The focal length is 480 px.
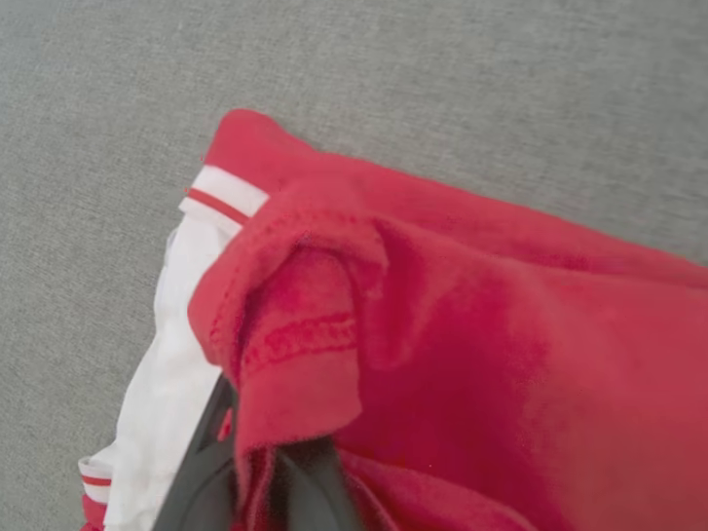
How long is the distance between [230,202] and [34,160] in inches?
6.01

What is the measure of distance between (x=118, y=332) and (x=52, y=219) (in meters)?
0.076

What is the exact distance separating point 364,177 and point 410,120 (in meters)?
0.027

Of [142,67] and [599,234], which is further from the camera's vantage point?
[142,67]

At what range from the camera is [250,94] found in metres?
0.193

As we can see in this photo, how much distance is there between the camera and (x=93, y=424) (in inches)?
7.18

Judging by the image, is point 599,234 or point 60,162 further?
point 60,162

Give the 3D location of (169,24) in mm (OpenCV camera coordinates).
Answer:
(-85, -114, 217)

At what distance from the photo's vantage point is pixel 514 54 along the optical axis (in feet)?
0.562

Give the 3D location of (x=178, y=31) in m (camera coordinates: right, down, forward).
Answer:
(-0.080, -0.109, 0.214)

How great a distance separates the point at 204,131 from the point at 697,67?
6.39 inches

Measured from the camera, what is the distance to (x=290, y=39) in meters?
0.195

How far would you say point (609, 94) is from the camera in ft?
0.528

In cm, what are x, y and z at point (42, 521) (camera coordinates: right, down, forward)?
(-13.7, 11.5, 18.3)

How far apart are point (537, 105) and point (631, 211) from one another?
0.042m

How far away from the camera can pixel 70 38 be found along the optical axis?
0.237 metres

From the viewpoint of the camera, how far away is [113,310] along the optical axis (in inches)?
7.44

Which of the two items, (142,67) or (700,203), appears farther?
(142,67)

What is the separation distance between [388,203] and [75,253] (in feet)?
0.480

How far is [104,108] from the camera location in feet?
0.709

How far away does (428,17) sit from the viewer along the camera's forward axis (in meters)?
0.183
